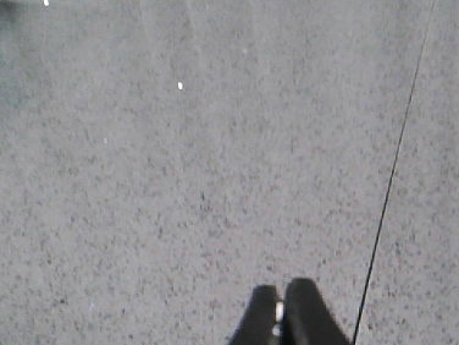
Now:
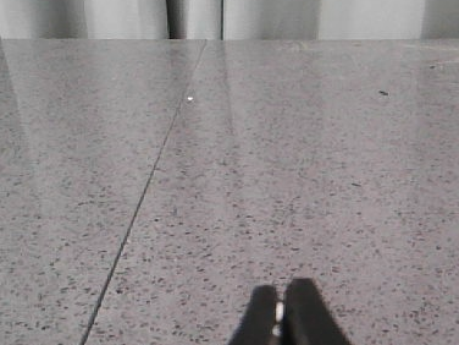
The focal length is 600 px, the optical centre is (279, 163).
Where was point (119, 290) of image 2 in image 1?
[372, 328]
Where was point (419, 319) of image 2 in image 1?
out of view
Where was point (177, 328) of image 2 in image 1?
out of view
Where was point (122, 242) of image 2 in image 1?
[371, 271]
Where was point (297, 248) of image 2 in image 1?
out of view
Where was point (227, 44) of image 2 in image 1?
out of view
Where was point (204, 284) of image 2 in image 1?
[443, 337]
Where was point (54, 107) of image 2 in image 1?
[299, 73]
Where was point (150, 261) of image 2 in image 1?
[396, 298]
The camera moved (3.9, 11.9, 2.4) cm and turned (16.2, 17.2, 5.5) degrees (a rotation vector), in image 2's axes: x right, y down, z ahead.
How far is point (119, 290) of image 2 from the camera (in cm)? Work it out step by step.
Same point in image 1: (372, 328)
Lens distortion: small
Corrected for the turn = (372, 328) rotated by (-16.2, -17.2, -5.5) degrees = (216, 529)
Disparity in y = 529 - 290 = 239 px
Pixels from centre = 529 - 163 = 366 px
Depth = (focal length · move down - pixels from centre · move ahead) / disparity = (600 · 11.9 - 366 · 2.4) / 239 = (7140 - 878.4) / 239 = 6261.6 / 239 = 26.2 cm
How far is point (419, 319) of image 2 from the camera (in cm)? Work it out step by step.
Same point in image 1: out of view, so can't triangulate
Depth by eye ≈ 24.6 cm
